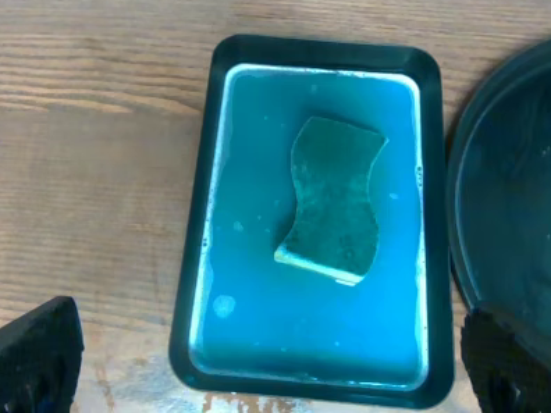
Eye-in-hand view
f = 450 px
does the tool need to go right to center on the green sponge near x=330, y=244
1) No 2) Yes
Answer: 2
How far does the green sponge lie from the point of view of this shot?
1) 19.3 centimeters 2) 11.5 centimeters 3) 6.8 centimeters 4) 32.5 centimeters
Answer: 4
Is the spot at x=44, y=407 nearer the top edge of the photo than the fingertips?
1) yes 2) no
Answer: 2
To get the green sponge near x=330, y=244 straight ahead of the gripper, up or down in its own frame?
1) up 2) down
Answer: 2
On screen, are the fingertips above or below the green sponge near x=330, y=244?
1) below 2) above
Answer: 1
